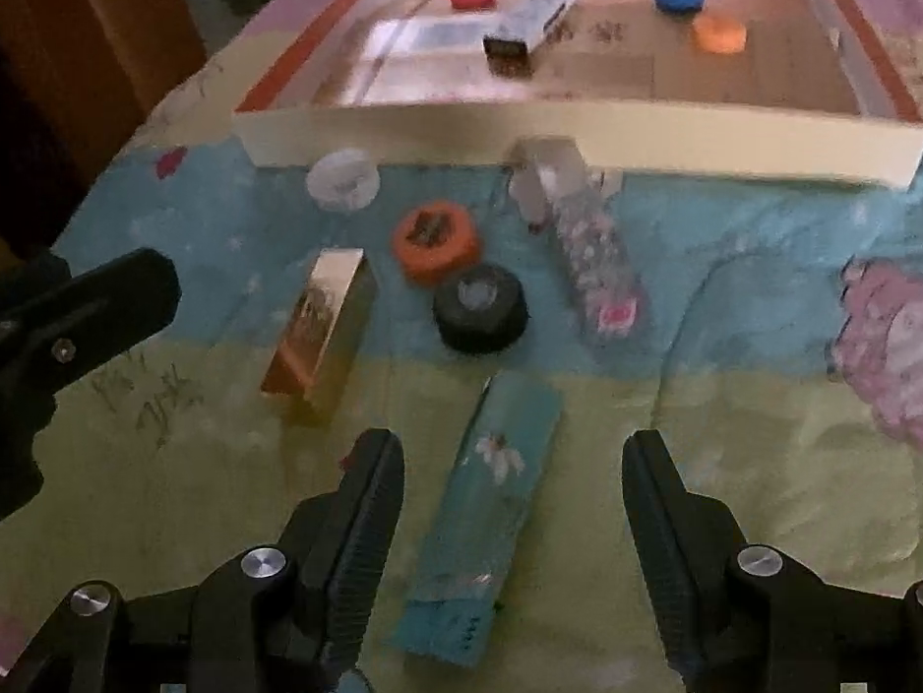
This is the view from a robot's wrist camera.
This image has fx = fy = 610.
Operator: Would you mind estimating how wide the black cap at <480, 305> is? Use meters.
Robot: approx. 0.029 m
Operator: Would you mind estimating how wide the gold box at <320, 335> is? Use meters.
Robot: approx. 0.024 m
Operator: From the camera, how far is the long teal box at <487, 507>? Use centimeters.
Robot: approx. 14.7 cm
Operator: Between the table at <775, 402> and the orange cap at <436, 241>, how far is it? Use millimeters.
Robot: approx. 123 mm
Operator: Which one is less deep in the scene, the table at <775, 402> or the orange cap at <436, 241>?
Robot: the table
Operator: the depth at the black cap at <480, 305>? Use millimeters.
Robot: approx. 188 mm
